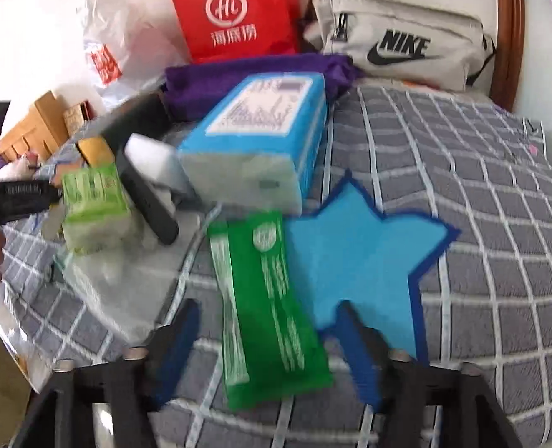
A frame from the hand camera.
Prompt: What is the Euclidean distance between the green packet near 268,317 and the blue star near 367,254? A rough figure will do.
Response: 3 inches

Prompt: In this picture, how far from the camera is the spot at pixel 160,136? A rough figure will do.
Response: 12 inches

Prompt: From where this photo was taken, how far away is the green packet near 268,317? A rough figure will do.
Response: 5 inches

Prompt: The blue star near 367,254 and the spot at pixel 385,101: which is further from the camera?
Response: the spot at pixel 385,101

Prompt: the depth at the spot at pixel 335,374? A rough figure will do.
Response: 4 inches

